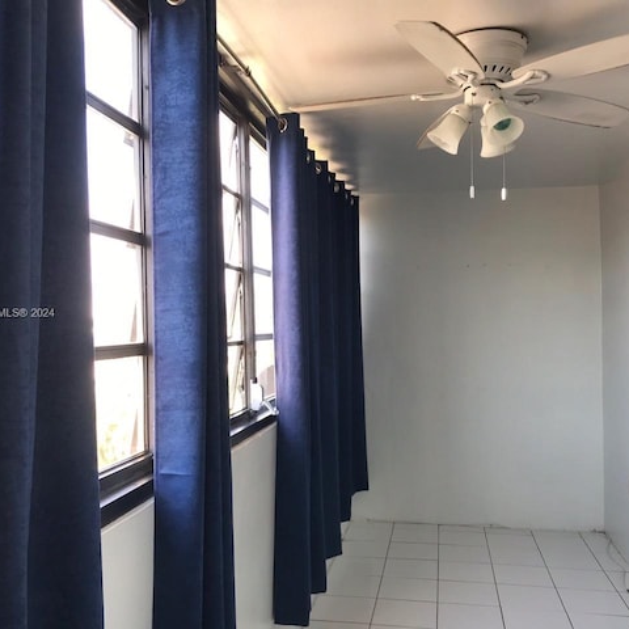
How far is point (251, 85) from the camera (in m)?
2.229
